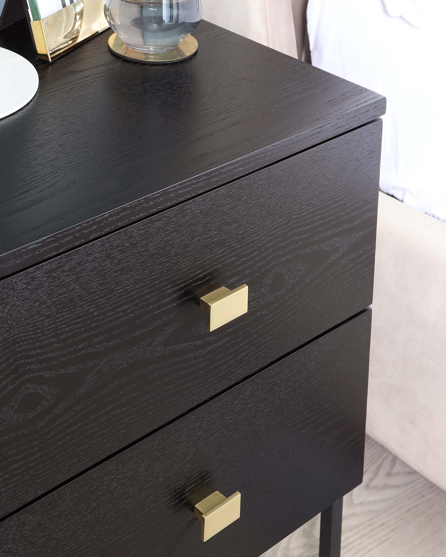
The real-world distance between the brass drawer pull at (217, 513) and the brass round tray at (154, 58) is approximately 17.7 in.
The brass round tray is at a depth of 36.3 in.
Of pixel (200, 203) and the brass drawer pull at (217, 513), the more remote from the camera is the brass drawer pull at (217, 513).
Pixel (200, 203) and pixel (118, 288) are 3.8 in apart.
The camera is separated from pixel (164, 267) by 30.3 in.
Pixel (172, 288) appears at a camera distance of 30.9 in.
